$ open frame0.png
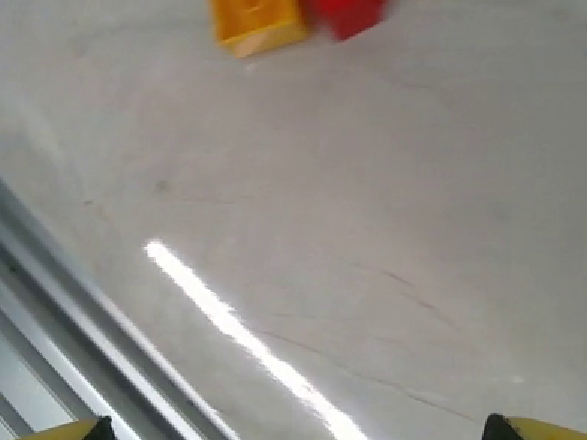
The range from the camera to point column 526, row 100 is 210 millimeters.
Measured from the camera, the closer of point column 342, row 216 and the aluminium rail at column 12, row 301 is point column 342, row 216.
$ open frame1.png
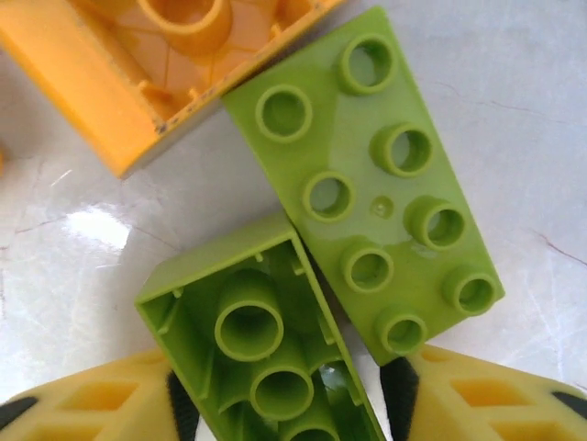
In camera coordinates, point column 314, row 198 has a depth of 67 millimeters.
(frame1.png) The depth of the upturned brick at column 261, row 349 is 67 millimeters.
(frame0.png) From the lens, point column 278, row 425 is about 234 millimeters away.
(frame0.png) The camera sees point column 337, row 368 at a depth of 228 millimeters.
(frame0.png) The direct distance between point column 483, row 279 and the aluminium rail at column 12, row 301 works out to 208 millimeters.
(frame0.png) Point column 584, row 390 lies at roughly 204 millimeters from the camera.
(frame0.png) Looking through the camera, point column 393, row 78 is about 223 millimeters away.
